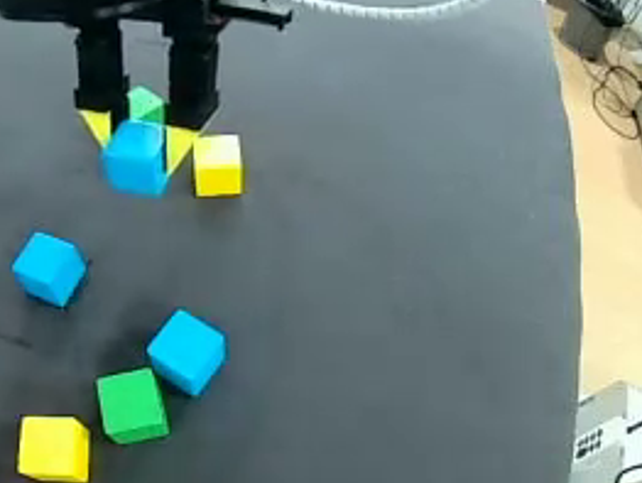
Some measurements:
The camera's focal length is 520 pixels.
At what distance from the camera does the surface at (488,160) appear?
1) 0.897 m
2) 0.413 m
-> 2)
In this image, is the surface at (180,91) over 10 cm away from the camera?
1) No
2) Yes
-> 2)
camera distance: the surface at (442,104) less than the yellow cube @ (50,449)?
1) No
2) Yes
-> 1)
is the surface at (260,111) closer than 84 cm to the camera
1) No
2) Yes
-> 2)
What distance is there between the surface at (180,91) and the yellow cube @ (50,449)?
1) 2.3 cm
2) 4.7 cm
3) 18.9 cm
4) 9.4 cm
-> 3)
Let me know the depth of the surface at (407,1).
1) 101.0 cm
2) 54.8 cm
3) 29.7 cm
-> 2)
